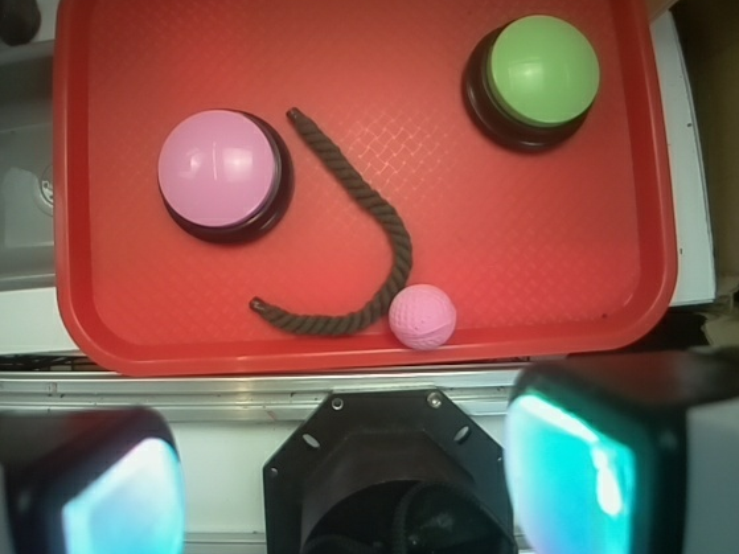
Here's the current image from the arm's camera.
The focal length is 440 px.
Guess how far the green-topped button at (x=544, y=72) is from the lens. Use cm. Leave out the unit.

26.3

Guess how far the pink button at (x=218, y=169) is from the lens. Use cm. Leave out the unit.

25.2

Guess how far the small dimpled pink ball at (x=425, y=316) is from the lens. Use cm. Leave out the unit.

26.4

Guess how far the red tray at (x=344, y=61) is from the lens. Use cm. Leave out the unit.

29.5

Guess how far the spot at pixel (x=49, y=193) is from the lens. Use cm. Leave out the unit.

28.5

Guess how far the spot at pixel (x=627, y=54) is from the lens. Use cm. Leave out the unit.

29.9

